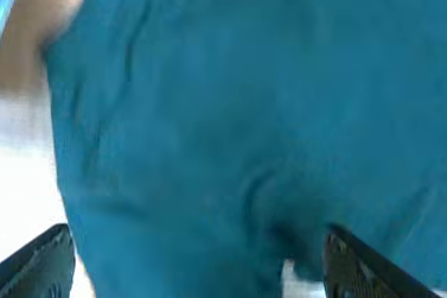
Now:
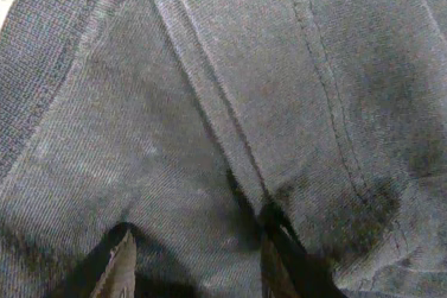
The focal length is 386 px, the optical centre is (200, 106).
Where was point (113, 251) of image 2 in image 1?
on the gripper
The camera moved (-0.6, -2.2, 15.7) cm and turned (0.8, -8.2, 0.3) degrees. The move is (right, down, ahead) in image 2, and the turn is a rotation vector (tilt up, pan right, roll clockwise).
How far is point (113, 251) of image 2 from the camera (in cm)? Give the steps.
In image 1: it moves with the camera, so can't triangulate
Depth by eye ≈ 7.6 cm
